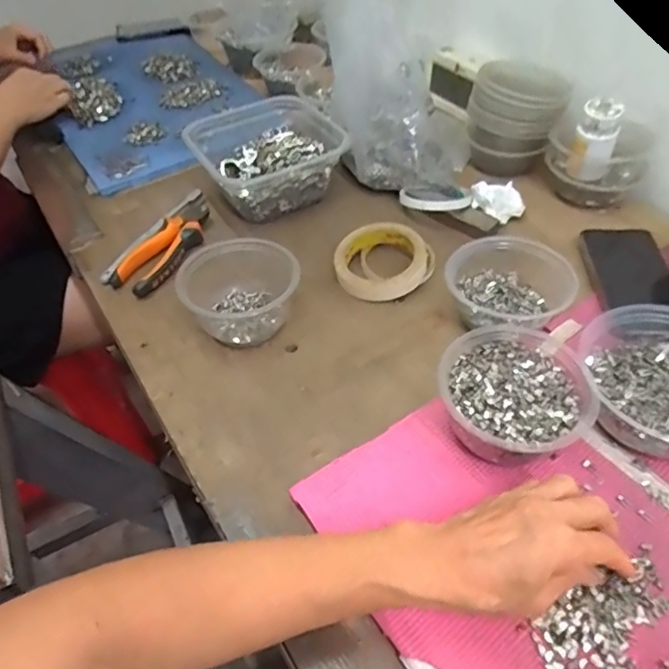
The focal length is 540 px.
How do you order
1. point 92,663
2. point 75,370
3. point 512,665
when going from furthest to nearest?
point 75,370, point 512,665, point 92,663

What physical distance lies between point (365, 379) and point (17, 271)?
23.63 inches

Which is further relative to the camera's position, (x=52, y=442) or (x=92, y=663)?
(x=52, y=442)

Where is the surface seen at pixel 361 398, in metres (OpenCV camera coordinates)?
(0.025, 0.058, 0.495)

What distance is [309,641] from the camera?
0.37m

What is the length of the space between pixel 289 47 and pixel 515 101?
1.453ft

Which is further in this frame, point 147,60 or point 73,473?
point 147,60

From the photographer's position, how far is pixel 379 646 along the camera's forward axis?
14.19 inches

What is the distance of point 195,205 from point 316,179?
0.15 meters

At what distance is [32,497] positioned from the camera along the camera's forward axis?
1.06m

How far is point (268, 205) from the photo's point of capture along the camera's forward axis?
2.143 ft

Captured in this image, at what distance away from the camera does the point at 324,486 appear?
0.43 meters

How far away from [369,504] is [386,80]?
1.713 feet

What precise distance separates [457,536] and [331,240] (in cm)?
40.6

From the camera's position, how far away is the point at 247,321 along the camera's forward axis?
541 millimetres

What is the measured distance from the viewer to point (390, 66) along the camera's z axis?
2.221 feet

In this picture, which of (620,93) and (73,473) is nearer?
(620,93)

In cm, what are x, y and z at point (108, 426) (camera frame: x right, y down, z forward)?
(-55.0, 22.5, 133.0)

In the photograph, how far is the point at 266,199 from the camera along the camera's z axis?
645 millimetres

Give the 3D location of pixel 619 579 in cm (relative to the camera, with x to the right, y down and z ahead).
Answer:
(19.2, 16.5, 36.7)

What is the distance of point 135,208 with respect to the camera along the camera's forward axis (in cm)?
70.0

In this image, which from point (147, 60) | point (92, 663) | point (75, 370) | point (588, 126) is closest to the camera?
point (92, 663)

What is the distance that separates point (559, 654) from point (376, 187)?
1.735ft
